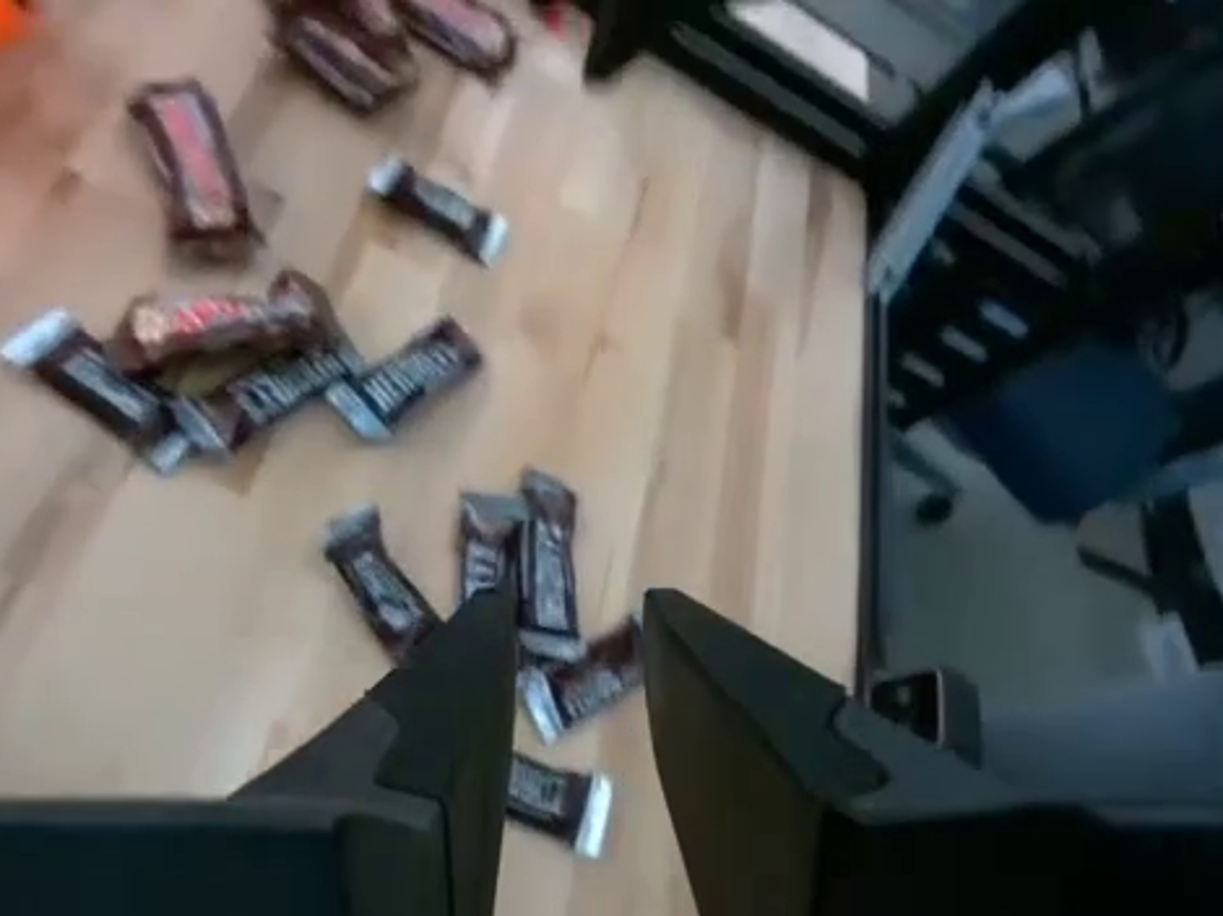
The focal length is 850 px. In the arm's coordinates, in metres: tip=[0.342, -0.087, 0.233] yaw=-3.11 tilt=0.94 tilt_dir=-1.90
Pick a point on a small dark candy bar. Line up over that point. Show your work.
Small dark candy bar: at (477, 230)
Spot straight below the gripper: (240, 821)
Gap right in the image ≈ 0.075 m
Gap up in the image ≈ 0.297 m
Image right, in the arm's axes = (cos(yaw), sin(yaw)) = (cos(-3.11), sin(-3.11)) = (-1.000, -0.032)
Image up, in the arm's axes = (-sin(yaw), cos(yaw)) = (0.032, -1.000)
Move = gap right × image right + gap up × image up = 0.075 × (-1.000, -0.032) + 0.297 × (0.032, -1.000) = (-0.065, -0.299) m
Goal = tip + move = (0.342, -0.087) + (-0.065, -0.299) = (0.277, -0.386) m
Distance to move = √((-0.065)² + (-0.299)²) = 0.306 m
Lined up before the move (within 0.02 m)? 0.306 ≥ 0.02, so no
